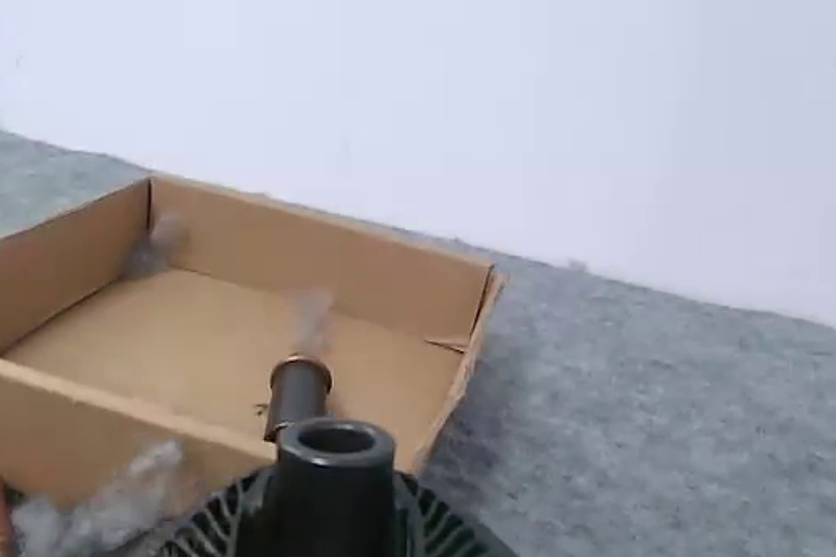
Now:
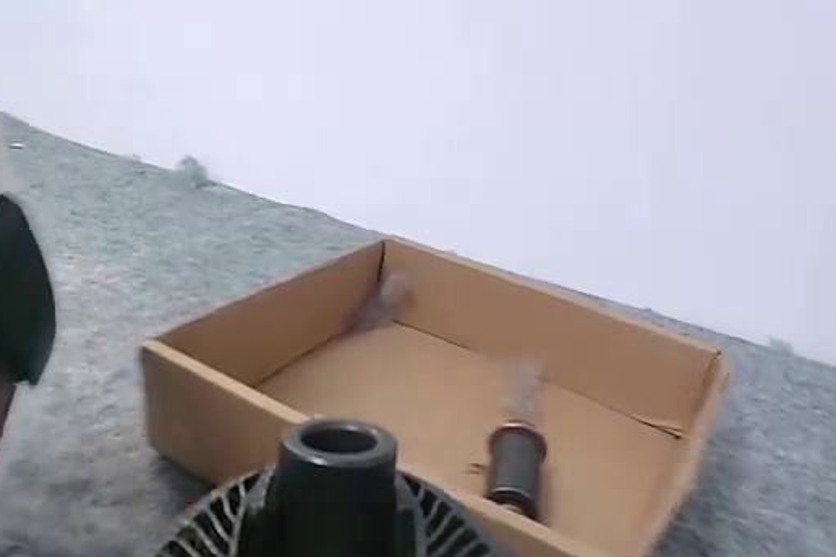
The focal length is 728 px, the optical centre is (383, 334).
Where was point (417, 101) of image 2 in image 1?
[208, 31]
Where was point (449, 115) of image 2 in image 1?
[243, 46]
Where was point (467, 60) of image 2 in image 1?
out of view
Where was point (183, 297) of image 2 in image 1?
out of view
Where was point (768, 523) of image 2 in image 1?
[552, 429]
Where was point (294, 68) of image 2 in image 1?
out of view
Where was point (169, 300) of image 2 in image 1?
out of view
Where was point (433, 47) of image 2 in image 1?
out of view
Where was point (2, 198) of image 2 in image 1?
out of view
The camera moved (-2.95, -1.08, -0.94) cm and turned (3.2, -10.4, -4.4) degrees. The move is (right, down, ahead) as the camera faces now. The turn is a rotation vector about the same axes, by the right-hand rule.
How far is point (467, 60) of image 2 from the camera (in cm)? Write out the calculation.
Match in image 1: out of view, so can't triangulate
Depth ≈ 41.6 cm
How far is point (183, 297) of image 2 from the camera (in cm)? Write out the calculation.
Match in image 1: out of view, so can't triangulate
Depth ≈ 35.5 cm
